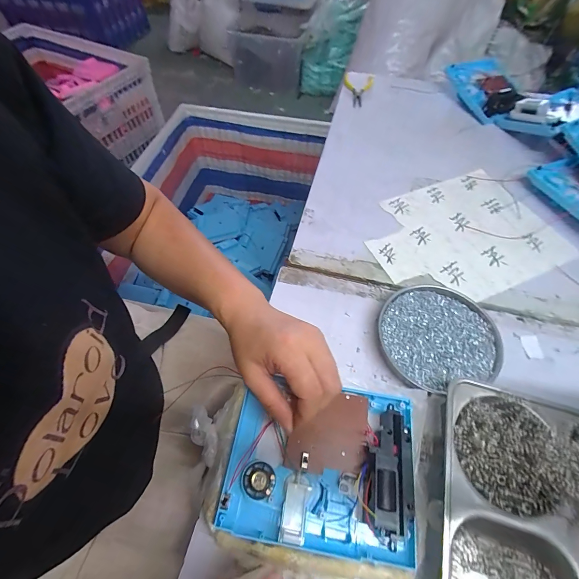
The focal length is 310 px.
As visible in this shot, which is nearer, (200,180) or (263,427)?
(263,427)

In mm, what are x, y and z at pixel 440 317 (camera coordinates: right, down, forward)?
(189, 35, 392)

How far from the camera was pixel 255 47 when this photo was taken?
6.344 ft

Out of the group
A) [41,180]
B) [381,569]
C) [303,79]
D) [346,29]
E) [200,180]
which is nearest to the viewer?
[41,180]

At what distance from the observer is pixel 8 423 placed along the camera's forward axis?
0.163m

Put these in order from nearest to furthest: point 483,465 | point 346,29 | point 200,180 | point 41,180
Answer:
point 41,180
point 483,465
point 200,180
point 346,29

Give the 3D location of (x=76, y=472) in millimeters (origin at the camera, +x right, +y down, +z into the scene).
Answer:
(-233, 200, 343)

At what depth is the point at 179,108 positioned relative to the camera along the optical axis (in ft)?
3.764

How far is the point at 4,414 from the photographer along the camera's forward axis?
0.162m

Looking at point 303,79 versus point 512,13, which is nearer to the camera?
point 512,13

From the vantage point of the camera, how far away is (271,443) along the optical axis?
11.74 inches

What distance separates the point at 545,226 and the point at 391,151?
0.296 meters

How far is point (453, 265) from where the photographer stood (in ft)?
1.436

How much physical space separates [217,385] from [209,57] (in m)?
2.631

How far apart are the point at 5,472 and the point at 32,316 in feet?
0.265

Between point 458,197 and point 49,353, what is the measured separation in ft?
1.879

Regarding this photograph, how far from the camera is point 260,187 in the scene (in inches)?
53.98

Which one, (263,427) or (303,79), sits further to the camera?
(303,79)

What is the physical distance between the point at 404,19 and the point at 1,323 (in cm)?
201.2

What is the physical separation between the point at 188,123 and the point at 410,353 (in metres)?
1.190

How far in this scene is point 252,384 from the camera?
272 millimetres

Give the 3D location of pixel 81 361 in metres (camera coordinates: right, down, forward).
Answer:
(-0.139, 0.049, 0.211)

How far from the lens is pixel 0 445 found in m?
0.160
